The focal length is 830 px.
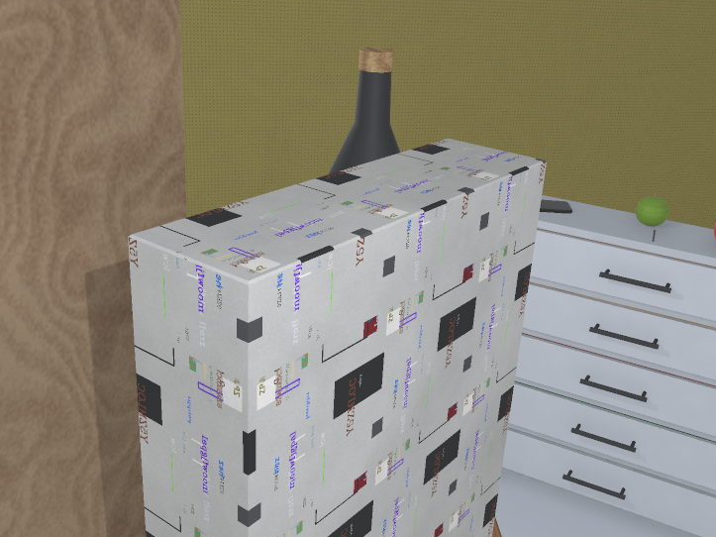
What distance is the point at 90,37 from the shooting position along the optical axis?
14.45 inches

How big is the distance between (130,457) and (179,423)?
0.711 feet

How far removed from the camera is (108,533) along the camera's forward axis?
45.9 centimetres

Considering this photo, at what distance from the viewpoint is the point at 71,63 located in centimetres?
36.0

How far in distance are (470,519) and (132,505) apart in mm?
197

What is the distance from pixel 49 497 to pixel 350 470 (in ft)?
0.618

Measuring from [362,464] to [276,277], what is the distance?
0.336 ft

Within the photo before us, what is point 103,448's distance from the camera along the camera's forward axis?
0.438 m

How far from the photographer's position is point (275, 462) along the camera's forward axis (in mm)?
260

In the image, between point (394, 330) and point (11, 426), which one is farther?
point (11, 426)

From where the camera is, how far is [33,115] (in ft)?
1.137

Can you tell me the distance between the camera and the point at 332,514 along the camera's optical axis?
298mm

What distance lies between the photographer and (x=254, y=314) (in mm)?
231

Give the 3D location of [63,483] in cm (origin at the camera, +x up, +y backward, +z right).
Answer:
(-10.7, -41.5, -14.7)

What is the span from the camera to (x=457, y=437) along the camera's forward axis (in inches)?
14.47

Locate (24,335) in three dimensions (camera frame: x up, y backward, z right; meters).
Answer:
(-0.030, -0.369, -0.148)

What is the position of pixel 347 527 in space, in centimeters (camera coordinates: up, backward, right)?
(-9.7, -30.9, -0.4)

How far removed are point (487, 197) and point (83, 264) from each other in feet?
0.643

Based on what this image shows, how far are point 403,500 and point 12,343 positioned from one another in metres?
0.183
